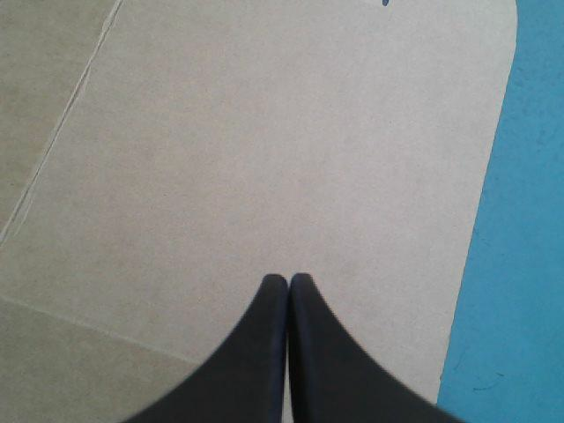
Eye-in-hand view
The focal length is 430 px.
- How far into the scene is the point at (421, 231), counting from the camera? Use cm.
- That's 29.2 cm.
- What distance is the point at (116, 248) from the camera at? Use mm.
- The depth is 277 mm.
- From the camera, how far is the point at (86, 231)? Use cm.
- Approximately 27.9 cm.
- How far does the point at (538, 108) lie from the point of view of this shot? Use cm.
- Looks like 31.8 cm.
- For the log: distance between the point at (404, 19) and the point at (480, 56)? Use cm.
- Looks like 6.2 cm.
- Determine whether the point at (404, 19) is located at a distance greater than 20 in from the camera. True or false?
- false
